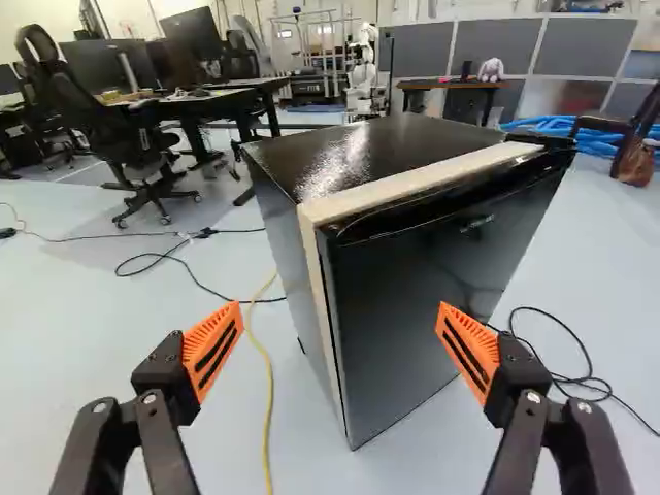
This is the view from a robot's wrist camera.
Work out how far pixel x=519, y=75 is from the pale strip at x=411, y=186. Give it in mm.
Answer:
About 3627 mm
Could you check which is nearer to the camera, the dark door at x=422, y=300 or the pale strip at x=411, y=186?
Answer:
The pale strip
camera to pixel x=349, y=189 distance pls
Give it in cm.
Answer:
About 32.4 cm
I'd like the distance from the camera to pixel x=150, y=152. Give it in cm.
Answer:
About 155.5 cm
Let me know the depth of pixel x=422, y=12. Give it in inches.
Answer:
About 111.0 in
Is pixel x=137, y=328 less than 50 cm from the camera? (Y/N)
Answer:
N
